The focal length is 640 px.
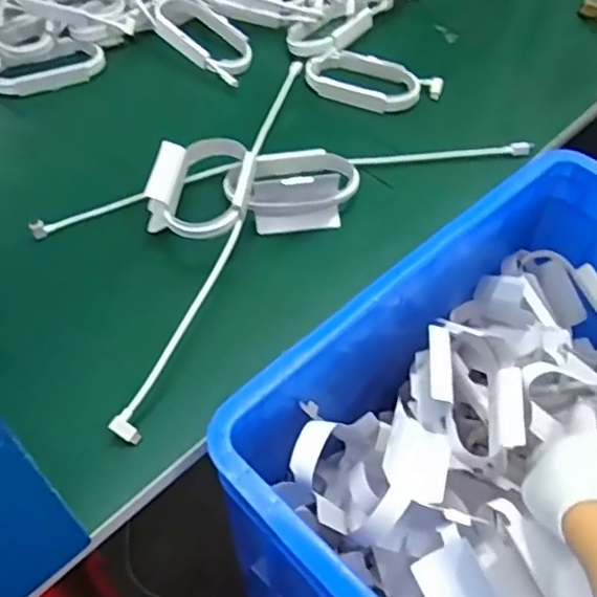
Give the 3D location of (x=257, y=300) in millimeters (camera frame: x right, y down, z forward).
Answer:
(-39, 1, 596)

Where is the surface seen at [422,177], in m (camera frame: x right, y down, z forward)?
(0.130, -0.127, 0.669)

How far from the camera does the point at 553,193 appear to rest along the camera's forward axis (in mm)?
679

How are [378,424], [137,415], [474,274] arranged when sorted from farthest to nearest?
[474,274], [378,424], [137,415]

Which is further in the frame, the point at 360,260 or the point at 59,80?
the point at 59,80

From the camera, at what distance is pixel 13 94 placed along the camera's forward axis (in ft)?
2.426

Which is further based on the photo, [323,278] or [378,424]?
[323,278]

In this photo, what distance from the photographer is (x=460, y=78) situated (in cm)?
77.4

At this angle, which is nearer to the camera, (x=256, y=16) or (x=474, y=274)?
(x=474, y=274)

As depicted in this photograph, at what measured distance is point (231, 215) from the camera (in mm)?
567

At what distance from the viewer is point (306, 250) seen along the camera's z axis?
62.0cm

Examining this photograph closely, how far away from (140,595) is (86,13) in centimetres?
91.9

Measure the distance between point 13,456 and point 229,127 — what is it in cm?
50.3

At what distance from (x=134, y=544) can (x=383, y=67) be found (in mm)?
873

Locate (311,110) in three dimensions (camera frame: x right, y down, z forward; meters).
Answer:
(0.015, -0.219, 0.740)

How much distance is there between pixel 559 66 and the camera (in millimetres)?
786

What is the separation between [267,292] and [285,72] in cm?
31.3

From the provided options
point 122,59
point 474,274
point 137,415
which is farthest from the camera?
point 122,59

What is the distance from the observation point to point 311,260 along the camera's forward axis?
2.031 ft

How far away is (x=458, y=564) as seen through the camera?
49.2cm

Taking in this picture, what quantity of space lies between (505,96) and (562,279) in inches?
8.83

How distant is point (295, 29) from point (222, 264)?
424 millimetres

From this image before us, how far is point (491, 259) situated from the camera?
0.692 metres
